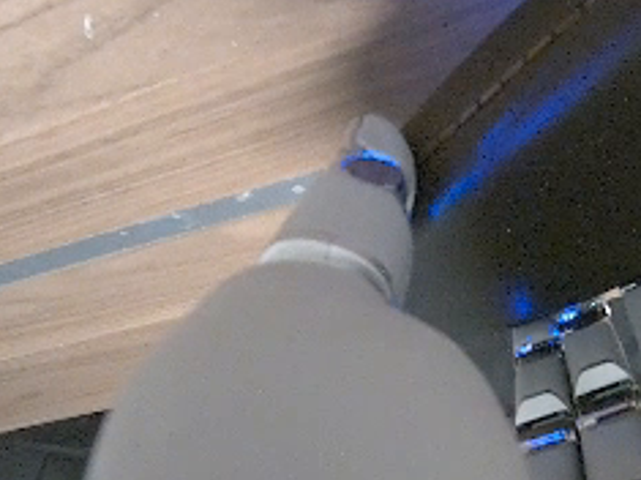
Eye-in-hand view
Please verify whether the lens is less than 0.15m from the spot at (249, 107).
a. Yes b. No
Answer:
b
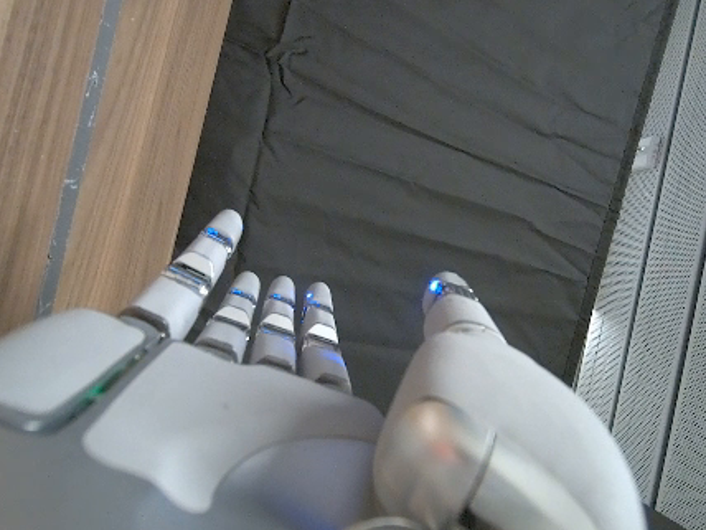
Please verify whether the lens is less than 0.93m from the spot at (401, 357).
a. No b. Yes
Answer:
b
